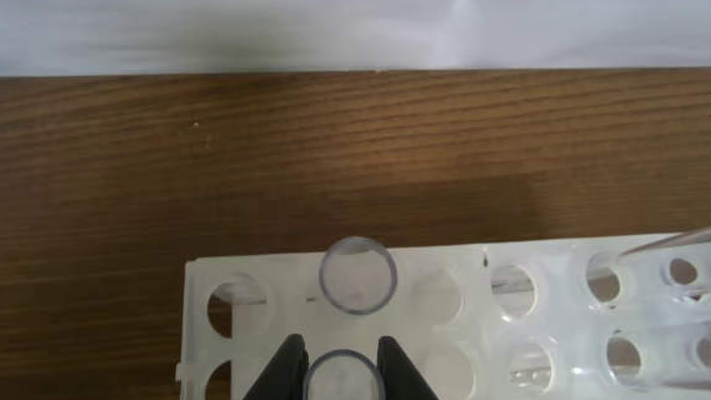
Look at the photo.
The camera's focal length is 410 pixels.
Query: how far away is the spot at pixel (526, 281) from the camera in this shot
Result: The spot at pixel (526, 281) sits about 13.2 cm away.
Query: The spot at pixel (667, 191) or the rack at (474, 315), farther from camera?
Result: The farther one is the spot at pixel (667, 191).
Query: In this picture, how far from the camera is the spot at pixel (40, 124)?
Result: Around 22.7 cm.
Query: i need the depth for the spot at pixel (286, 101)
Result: Looks like 25.0 cm.
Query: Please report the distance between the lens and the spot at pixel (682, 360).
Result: The spot at pixel (682, 360) sits about 12.6 cm away.
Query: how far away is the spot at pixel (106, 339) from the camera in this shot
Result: 18.9 cm.
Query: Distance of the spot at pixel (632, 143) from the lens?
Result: It's roughly 27.0 cm from the lens.
